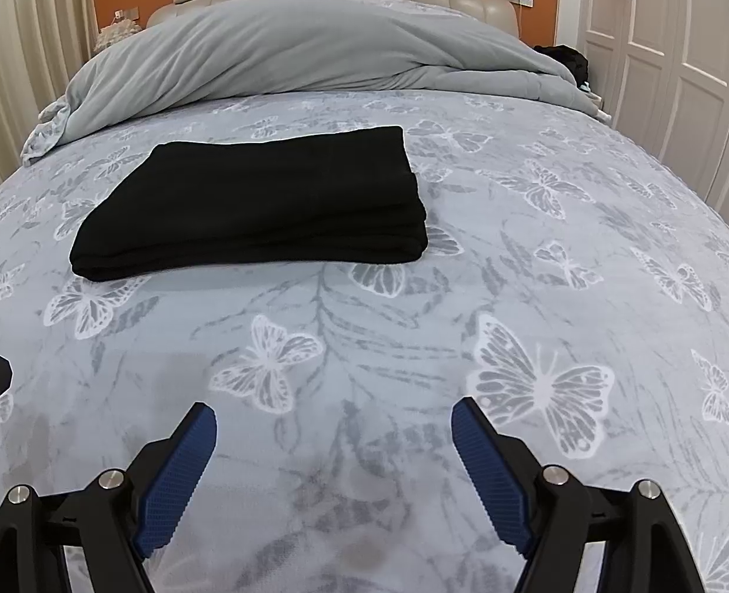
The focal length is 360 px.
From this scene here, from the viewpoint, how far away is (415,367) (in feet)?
0.736

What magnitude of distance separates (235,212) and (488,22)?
175.4 cm

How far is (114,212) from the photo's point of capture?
280 millimetres

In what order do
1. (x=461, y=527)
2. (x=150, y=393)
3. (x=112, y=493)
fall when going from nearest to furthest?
(x=112, y=493)
(x=461, y=527)
(x=150, y=393)

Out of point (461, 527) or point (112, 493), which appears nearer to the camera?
point (112, 493)

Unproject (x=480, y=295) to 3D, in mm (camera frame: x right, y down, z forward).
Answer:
(90, -1, 273)

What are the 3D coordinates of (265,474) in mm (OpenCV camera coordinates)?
(-51, 94, 170)

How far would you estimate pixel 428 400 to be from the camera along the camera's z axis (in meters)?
0.207

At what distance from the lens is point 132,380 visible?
20.6cm

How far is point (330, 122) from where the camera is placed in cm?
58.8

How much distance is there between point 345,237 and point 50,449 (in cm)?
27.5

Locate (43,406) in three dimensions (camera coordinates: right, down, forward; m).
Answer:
(-0.233, 0.080, 0.179)

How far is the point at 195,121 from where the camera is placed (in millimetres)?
655

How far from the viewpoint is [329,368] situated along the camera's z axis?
22.1 cm

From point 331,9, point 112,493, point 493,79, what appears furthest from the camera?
point 493,79

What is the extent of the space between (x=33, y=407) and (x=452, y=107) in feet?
2.814

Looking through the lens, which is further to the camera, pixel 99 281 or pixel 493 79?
pixel 493 79

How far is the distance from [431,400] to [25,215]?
0.662 m

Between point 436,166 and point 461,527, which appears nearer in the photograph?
point 461,527

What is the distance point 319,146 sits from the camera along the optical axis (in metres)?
0.341

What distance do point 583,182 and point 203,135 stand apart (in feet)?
2.113

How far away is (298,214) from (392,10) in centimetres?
84.1

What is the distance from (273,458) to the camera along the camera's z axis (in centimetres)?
17.7
